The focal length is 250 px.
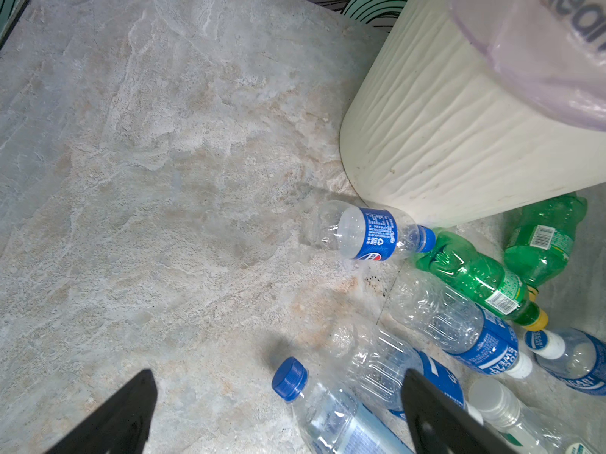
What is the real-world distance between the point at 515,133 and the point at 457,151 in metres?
0.039

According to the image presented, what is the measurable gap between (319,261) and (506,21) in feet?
0.762

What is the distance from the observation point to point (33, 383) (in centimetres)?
19.1

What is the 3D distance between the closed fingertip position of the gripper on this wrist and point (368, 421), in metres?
0.185

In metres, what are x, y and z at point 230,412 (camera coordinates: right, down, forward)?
(-0.071, 0.167, 0.236)

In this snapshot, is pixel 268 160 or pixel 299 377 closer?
pixel 299 377

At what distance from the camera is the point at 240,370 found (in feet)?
0.815

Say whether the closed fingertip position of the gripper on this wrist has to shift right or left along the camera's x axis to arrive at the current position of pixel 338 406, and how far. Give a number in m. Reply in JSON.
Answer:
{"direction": "right", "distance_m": 0.040}

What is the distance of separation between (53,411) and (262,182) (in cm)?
28.1

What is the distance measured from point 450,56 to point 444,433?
0.706 ft

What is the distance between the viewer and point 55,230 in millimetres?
227

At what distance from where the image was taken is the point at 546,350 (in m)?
0.332

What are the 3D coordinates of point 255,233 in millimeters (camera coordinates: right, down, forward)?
(-57, 8, 294)

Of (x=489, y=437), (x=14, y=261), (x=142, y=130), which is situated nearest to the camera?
(x=489, y=437)

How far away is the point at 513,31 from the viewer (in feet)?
0.529

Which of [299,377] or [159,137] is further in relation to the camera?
[159,137]

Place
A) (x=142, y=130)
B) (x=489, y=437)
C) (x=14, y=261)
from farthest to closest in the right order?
(x=142, y=130), (x=14, y=261), (x=489, y=437)

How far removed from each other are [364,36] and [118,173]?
1.428 feet

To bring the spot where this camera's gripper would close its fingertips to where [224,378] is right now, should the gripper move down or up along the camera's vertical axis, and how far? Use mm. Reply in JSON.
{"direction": "down", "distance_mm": 87}

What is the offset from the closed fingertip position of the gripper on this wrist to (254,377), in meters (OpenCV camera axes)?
(-0.040, 0.090, 0.159)

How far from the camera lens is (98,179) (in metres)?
0.253

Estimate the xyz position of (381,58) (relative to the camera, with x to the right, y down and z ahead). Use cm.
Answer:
(7.9, -16.2, 27.6)

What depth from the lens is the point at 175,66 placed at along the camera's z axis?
1.051 ft

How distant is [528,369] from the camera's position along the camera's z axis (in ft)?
1.006

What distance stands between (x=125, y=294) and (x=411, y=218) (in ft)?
1.042

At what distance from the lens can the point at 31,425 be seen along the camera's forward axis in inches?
7.24
